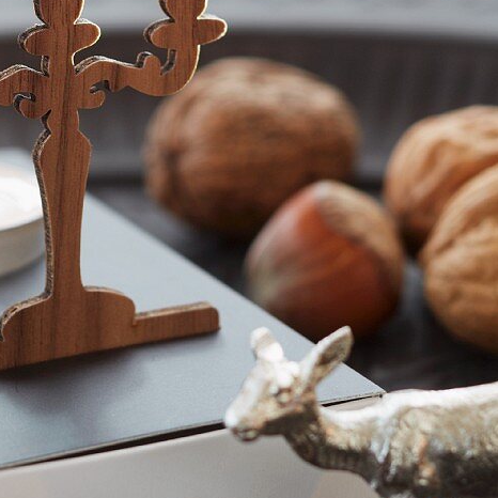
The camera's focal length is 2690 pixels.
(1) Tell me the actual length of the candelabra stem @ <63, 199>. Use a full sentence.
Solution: Based on the photo, the length of the candelabra stem @ <63, 199> is estimated at 2.4cm.
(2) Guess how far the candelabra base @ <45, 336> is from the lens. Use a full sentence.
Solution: Looking through the camera, the candelabra base @ <45, 336> is about 34.6cm away.
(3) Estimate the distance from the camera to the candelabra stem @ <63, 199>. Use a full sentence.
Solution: The depth of the candelabra stem @ <63, 199> is 34.4cm.
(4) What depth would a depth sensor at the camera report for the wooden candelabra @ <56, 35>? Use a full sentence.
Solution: From the lens, the wooden candelabra @ <56, 35> is about 33.9cm away.
